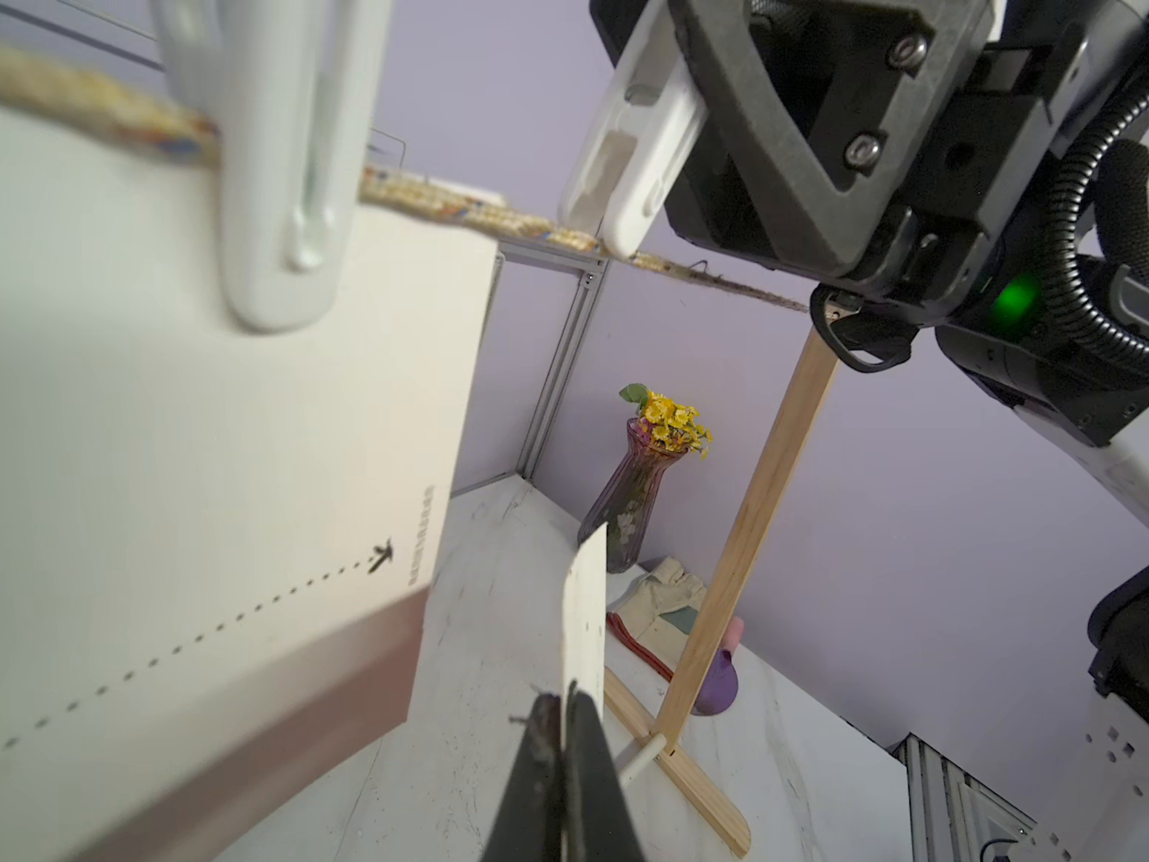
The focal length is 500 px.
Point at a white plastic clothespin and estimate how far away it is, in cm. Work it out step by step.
Pixel: (627, 154)
Opposite edges: (599, 112), (690, 150)
Apparent size = √((690 − 599)² + (150 − 112)²) = 99 px
Real size ≈ 2.2 cm
Distance from the camera = focal length × real size ÷ apparent size = 500 × 2.2 ÷ 99 = 11.1 cm
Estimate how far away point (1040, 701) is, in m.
0.632
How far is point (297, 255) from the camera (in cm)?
6.1
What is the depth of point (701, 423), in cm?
79.5
